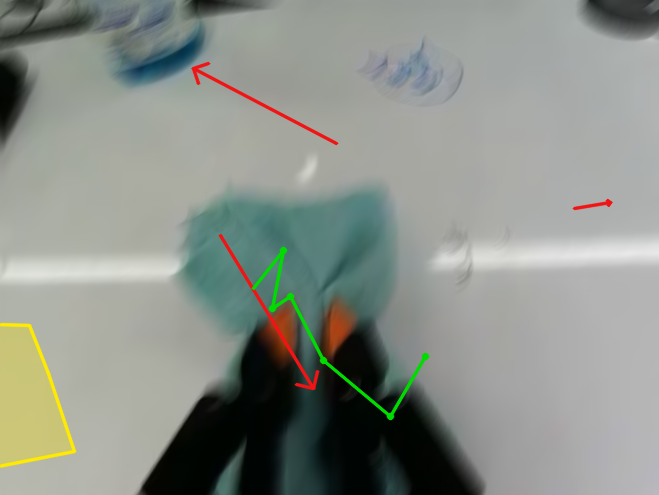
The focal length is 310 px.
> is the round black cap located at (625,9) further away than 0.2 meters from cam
Yep.
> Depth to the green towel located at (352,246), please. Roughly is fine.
~0.19 meters.
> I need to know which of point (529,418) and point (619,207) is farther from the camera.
Point (619,207).
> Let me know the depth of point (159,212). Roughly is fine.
~0.29 meters.
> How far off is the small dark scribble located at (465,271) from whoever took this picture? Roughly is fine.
~0.25 meters.
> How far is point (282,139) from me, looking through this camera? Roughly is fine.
~0.32 meters.
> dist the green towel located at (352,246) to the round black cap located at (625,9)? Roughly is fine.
~0.49 meters.
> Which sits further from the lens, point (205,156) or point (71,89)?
Point (71,89).
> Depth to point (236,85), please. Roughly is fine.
~0.37 meters.
